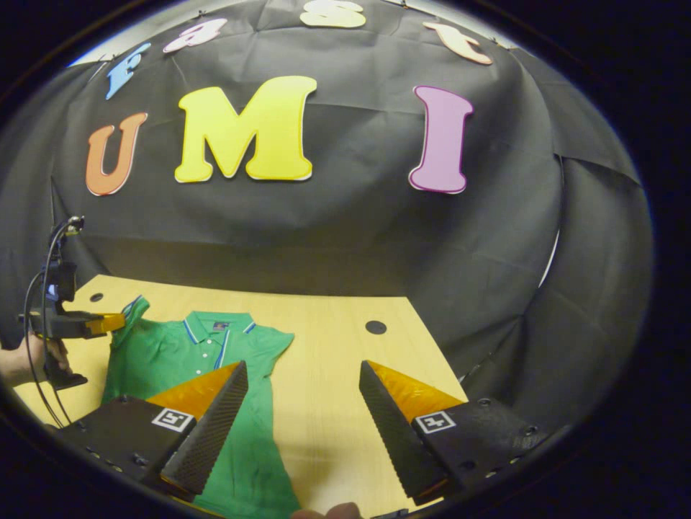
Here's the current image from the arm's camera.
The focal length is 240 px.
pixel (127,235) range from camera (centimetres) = 43.2
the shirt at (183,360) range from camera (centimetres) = 31.2
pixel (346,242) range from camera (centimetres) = 54.6
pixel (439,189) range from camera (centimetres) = 49.8
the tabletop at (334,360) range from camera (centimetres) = 42.2
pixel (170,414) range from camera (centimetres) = 5.1
